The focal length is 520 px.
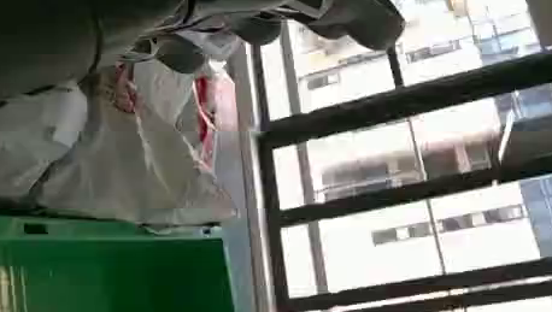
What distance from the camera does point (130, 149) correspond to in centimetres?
50.2

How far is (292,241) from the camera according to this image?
3641 mm

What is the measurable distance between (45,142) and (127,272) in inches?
10.62

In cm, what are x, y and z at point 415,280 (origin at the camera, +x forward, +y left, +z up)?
(327.7, -88.5, -79.4)

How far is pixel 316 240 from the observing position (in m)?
3.584

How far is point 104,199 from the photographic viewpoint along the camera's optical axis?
0.469 m

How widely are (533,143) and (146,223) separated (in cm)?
318.8

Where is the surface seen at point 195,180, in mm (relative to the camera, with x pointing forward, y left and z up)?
(584, 91, -28)

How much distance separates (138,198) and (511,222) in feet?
10.123

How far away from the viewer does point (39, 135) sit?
0.396 meters

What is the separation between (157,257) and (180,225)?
0.335ft

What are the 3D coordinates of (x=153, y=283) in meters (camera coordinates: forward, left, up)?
(0.655, 0.157, -0.164)

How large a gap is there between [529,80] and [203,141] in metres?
3.109

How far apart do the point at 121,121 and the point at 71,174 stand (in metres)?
0.076

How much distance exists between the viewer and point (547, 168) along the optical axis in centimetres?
313.9

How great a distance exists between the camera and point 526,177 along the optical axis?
3174mm

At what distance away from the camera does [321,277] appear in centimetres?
350.6

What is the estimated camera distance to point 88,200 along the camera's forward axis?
1.491ft
